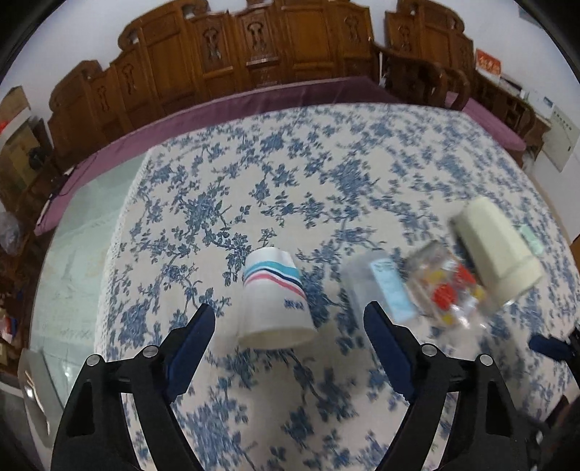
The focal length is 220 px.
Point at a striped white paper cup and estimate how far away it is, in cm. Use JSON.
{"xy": [273, 297], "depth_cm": 17.9}
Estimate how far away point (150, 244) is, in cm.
29.9
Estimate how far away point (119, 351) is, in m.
0.212
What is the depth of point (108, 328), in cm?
23.0
